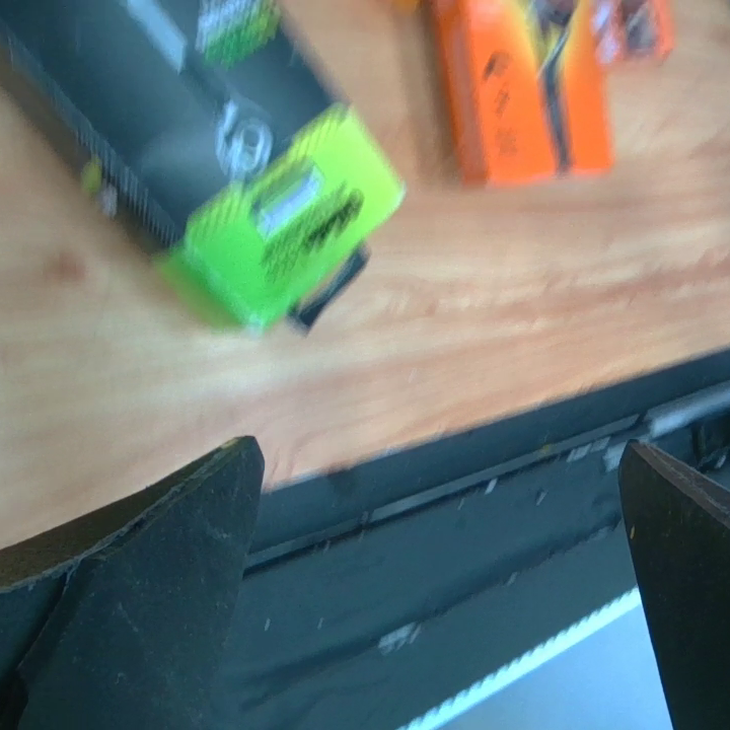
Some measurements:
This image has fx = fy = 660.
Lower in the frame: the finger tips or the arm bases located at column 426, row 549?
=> The arm bases located at column 426, row 549.
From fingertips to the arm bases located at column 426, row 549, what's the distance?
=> Roughly 0.245 metres.
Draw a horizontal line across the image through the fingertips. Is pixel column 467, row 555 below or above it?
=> Below.
